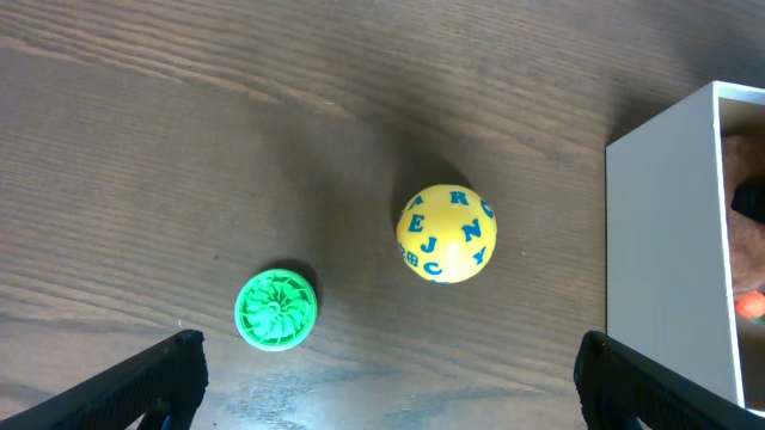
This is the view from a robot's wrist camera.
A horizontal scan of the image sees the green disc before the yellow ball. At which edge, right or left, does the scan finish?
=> right
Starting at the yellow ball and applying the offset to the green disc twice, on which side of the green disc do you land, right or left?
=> left
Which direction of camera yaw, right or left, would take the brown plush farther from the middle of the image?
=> left
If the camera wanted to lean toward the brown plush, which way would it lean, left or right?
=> right
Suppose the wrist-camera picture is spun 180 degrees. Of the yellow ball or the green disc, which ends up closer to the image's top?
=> the green disc
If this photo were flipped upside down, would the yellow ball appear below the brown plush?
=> no
